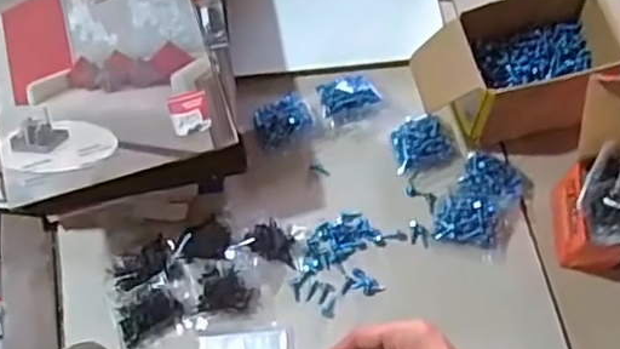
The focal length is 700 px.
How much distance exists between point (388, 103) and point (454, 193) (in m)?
0.124

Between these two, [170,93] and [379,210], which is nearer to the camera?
[170,93]

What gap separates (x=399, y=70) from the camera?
765mm

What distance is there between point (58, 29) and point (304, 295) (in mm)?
358

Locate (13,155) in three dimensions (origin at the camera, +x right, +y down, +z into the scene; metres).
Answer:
(-0.268, -0.017, 0.626)

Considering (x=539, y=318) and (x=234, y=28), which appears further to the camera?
(x=234, y=28)

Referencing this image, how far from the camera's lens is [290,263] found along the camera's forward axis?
0.693 metres

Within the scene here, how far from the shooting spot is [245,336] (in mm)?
665

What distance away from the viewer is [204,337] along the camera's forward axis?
0.665 metres

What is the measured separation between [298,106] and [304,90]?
26mm

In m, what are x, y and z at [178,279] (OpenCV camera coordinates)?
(-0.129, 0.103, 0.681)

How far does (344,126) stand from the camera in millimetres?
751

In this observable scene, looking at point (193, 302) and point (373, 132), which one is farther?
point (373, 132)

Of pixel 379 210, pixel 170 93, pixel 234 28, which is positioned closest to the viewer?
pixel 170 93

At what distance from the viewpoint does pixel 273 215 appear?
0.711 metres

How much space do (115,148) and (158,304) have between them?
158mm

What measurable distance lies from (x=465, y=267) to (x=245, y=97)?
0.296 metres

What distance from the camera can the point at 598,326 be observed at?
2.194ft

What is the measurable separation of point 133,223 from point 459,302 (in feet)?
1.082

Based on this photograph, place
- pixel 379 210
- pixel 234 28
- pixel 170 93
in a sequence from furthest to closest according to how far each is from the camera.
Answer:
pixel 234 28
pixel 379 210
pixel 170 93

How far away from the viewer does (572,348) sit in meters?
0.664

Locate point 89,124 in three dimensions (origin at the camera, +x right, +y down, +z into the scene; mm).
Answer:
(-203, -46, 637)

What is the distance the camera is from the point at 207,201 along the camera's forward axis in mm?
708
